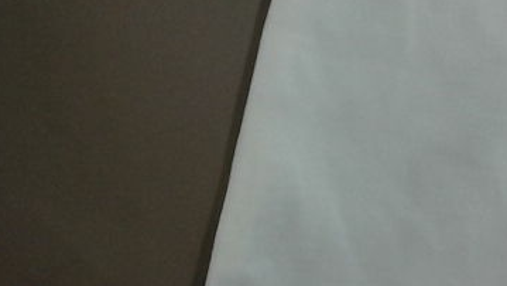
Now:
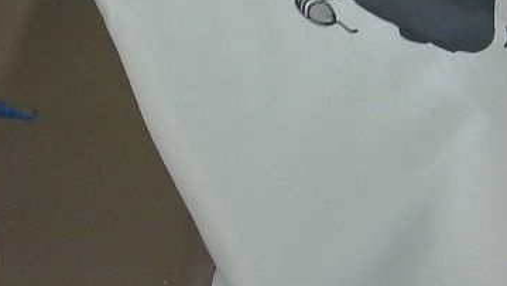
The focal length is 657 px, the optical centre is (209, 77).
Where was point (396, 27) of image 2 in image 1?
out of view
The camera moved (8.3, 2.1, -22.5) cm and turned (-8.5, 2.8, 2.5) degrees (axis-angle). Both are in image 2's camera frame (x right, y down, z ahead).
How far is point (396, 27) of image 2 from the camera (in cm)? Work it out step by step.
In image 1: out of view, so can't triangulate
Depth by eye ~ 47.0 cm
